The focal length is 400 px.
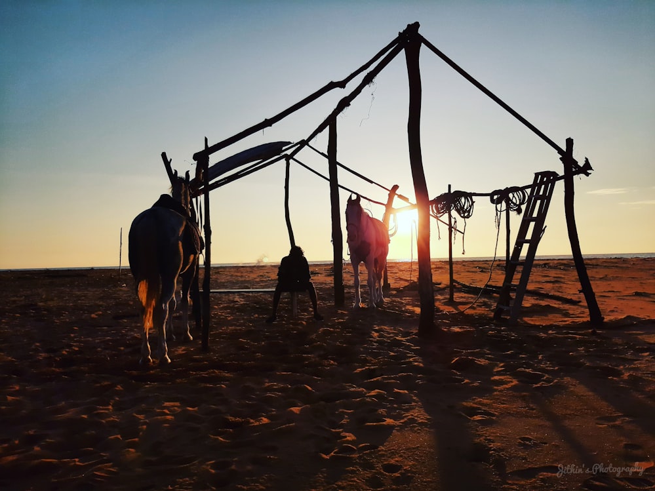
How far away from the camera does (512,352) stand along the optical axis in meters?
6.06

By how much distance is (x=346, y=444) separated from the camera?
328 cm

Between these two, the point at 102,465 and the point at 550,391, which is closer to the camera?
the point at 102,465

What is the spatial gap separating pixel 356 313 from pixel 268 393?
5.94m

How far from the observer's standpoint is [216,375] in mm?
5209

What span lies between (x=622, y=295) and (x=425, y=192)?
10.0 m

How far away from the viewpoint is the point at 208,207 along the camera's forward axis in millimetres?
7162

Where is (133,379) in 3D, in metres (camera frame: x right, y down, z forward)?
(-2.50, 1.73, 5.18)

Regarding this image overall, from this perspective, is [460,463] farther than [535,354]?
No

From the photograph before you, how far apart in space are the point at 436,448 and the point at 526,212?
279 inches

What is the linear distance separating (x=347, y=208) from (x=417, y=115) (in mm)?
4187

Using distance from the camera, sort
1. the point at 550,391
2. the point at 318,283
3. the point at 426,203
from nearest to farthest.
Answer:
the point at 550,391 < the point at 426,203 < the point at 318,283

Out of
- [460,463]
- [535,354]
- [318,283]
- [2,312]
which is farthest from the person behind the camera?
[318,283]

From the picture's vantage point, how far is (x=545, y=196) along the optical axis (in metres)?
8.59

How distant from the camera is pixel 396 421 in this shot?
12.2 ft

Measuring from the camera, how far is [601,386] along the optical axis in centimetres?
444

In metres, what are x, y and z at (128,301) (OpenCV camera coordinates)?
(-7.06, 1.98, 14.26)

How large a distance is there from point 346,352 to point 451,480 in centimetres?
359

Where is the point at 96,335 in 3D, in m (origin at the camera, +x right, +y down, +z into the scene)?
(-4.66, 1.81, 8.10)

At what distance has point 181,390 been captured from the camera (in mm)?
4701

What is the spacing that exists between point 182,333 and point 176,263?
2.51 meters

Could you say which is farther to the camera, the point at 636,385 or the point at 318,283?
the point at 318,283

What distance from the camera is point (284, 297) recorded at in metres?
14.7
